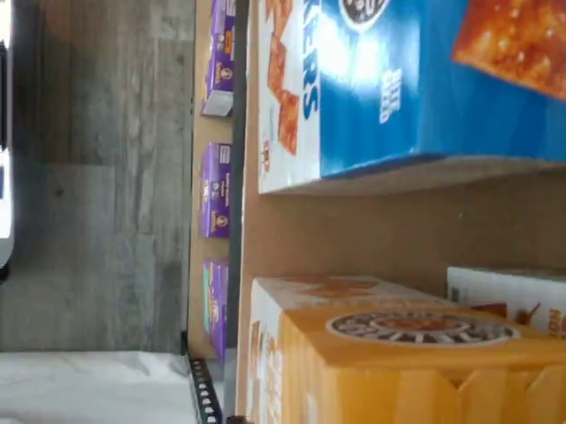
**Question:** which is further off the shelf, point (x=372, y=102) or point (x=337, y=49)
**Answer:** Point (x=372, y=102).

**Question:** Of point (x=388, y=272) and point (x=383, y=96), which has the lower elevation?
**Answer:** Point (x=388, y=272).

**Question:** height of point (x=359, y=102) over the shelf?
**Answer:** 17.2 cm.

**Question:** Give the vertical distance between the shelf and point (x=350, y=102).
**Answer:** 16.5 cm.

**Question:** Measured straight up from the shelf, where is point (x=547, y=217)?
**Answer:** 0.0 cm.

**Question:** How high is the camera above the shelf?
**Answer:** 32.3 cm.

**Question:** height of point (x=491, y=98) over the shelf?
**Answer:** 21.6 cm.

